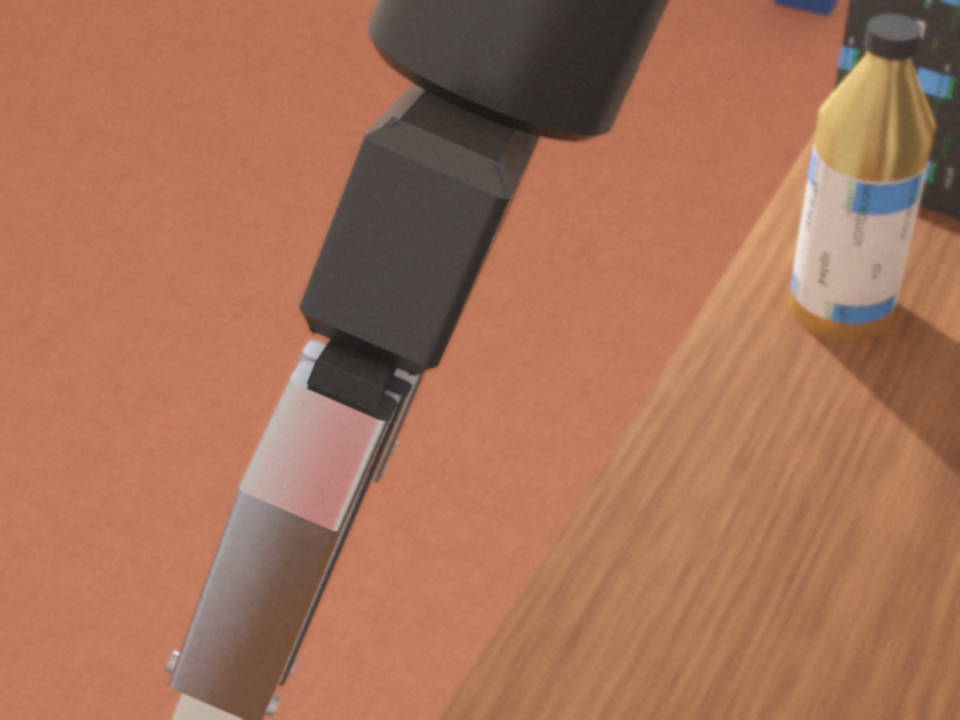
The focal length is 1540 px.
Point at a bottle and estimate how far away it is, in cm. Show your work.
Pixel: (864, 190)
Edges: (833, 339), (898, 15)
Size in the image = sqrt((898 - 833)^2 + (339 - 15)^2) = 330 px
Real size ≈ 21.2 cm
Distance from the camera = focal length * real size / size in the image = 1540 * 21.2 / 330 = 98.9 cm
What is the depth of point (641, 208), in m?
2.518
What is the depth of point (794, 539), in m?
0.862
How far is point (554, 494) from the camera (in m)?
2.036
